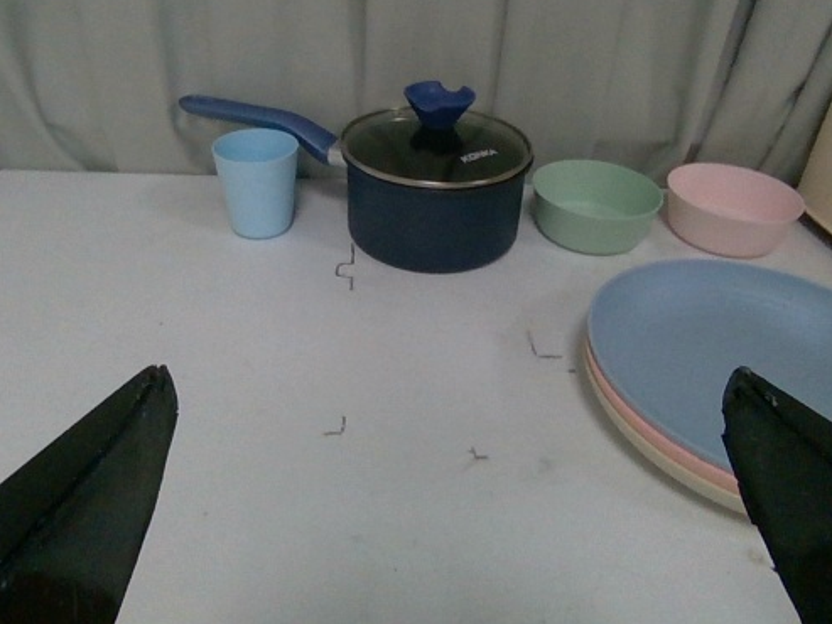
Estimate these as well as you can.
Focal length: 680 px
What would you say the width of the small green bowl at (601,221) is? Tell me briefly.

11.4 centimetres, roughly.

